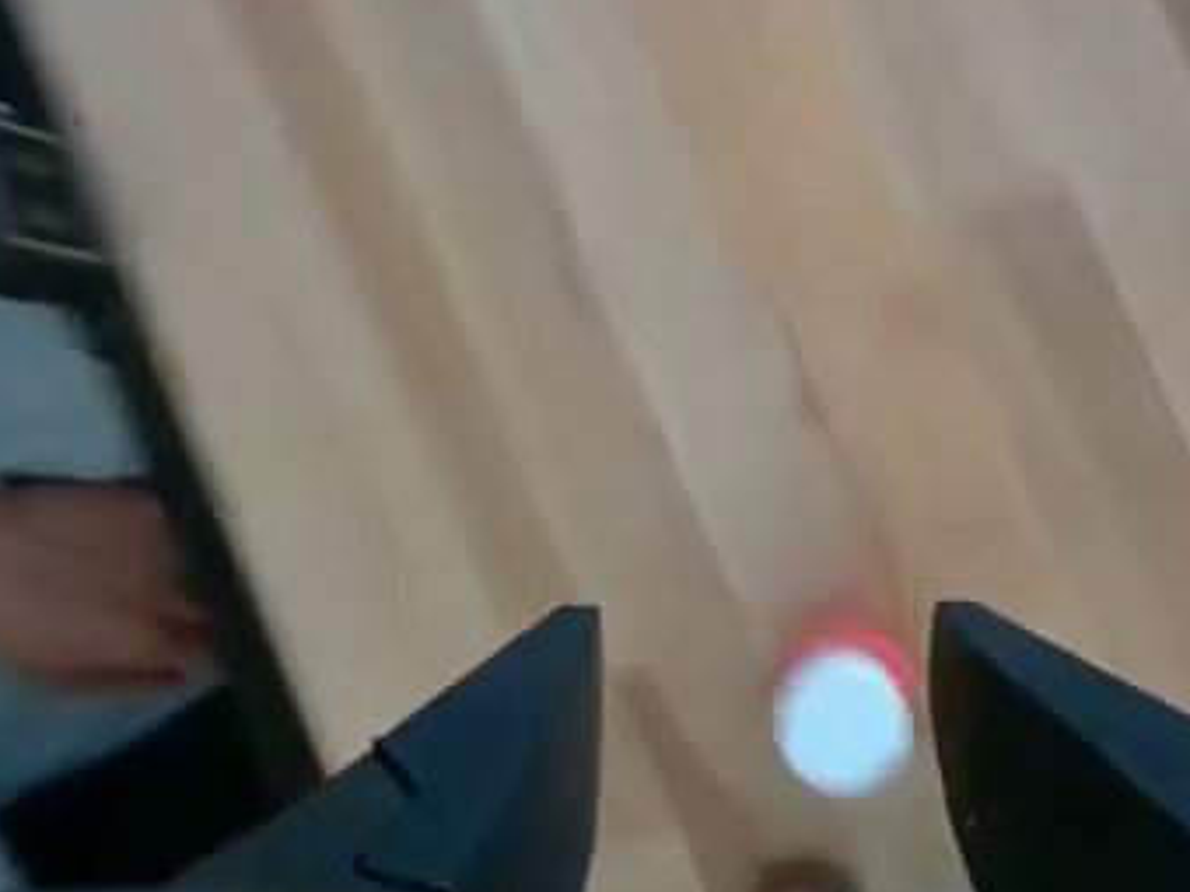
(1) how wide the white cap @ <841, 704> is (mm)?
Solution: The white cap @ <841, 704>: about 28 mm.
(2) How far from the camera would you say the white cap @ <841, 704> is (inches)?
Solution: Its depth is about 9.4 in.
